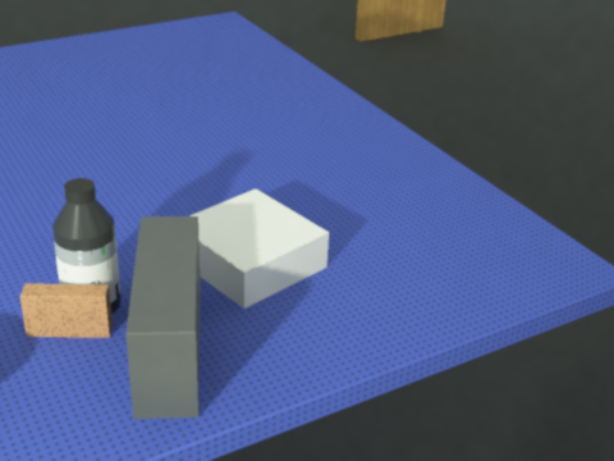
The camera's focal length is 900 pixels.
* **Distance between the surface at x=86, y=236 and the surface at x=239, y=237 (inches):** 7.2
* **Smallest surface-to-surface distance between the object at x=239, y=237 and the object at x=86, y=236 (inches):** 3.4
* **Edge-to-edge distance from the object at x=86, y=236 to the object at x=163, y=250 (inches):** 1.0
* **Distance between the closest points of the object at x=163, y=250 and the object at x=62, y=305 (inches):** 1.2
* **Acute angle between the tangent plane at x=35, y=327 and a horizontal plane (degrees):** 90
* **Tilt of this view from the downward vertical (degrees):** 58
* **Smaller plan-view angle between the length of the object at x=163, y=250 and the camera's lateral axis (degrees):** 85
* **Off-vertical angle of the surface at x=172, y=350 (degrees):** 0
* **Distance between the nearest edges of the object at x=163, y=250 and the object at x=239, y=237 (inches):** 0.7
